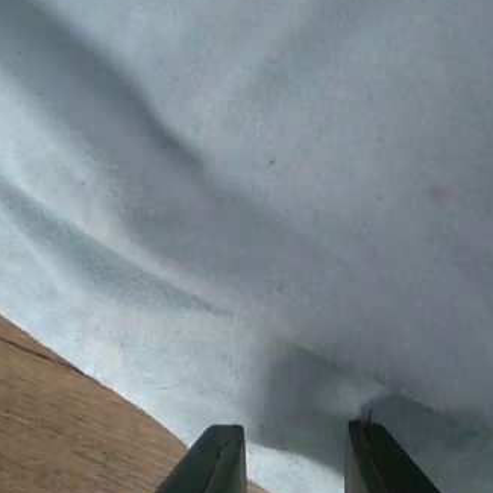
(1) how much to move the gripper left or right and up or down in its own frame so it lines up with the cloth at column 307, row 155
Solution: 0.1 cm to the right, 4.7 cm up.
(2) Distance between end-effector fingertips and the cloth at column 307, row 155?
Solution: 4.8 cm.
